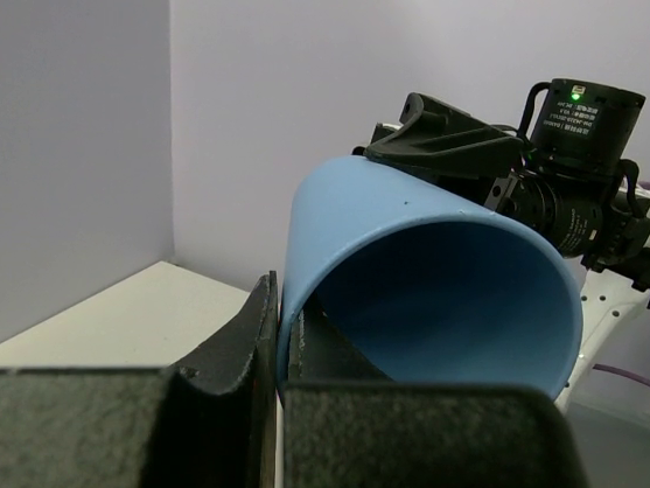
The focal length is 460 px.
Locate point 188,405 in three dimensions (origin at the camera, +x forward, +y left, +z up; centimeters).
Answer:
(4.1, 1.2, -1.5)

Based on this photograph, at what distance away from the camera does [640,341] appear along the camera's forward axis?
2.354 ft

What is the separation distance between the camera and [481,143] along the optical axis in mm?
240

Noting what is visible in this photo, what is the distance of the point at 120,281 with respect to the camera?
0.93 metres

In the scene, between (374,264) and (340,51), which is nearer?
(374,264)

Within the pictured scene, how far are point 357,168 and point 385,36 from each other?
60.1cm

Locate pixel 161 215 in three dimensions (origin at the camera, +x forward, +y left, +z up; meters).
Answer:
(1.001, 0.364, 0.064)

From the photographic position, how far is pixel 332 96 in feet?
2.58

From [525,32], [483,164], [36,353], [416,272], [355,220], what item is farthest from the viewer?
[36,353]

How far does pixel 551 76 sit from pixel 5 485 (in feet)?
2.47

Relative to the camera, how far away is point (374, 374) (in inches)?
3.10

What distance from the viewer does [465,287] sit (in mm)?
171

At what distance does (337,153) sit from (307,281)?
2.399 ft

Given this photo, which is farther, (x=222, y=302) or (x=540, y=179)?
(x=222, y=302)

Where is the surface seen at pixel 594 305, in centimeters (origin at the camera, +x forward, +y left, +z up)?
(52.2, -30.3, -6.9)

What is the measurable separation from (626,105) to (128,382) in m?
0.33

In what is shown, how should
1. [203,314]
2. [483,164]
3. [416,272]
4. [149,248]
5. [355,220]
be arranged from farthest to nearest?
[149,248] > [203,314] > [483,164] > [416,272] > [355,220]

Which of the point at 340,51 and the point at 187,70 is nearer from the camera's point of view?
the point at 340,51

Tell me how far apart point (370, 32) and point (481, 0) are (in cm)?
17.0

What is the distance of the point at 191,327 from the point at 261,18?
0.57 m

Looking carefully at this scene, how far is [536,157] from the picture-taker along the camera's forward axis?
1.008 ft

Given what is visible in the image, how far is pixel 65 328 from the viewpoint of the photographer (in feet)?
2.56

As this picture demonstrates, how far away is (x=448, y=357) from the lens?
0.548 ft
